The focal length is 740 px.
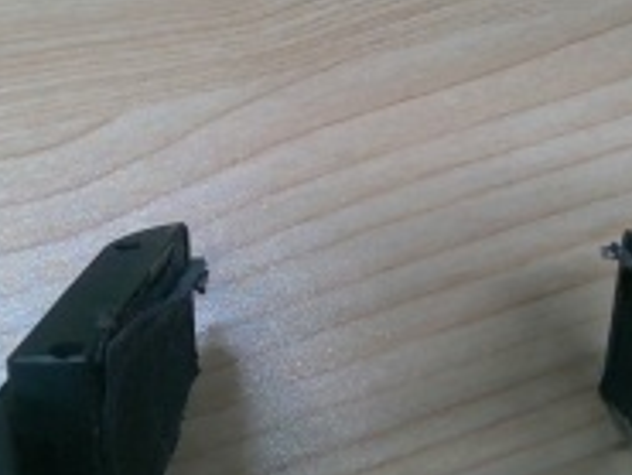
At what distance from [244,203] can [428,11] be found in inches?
2.18

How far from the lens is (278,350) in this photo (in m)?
0.110

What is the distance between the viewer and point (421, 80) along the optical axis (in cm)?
13.5

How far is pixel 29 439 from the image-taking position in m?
0.068

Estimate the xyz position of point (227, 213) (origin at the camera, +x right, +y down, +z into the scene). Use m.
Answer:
(-0.014, -0.004, 0.121)

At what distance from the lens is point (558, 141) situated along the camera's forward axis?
5.04 inches

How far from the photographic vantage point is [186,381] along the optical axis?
10.1 cm

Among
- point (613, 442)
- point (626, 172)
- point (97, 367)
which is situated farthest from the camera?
point (626, 172)

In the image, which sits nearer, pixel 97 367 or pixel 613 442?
pixel 97 367

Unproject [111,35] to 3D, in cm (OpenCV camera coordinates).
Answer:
(-3.9, -3.8, 14.1)

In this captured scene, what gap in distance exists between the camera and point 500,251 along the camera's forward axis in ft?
0.385

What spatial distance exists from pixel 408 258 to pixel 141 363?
0.053 metres

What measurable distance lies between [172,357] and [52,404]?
20 mm

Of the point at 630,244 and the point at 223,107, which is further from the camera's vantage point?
the point at 223,107

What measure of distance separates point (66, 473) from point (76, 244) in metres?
0.056

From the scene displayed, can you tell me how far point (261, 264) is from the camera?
11.7 cm

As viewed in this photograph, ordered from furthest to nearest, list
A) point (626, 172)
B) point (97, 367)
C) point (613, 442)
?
point (626, 172), point (613, 442), point (97, 367)

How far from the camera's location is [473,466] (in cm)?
10.1

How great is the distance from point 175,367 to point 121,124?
0.191ft

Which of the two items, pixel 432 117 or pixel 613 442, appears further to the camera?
pixel 432 117

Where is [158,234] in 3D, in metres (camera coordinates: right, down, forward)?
(-0.020, 0.000, 0.094)

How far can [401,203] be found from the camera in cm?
12.2
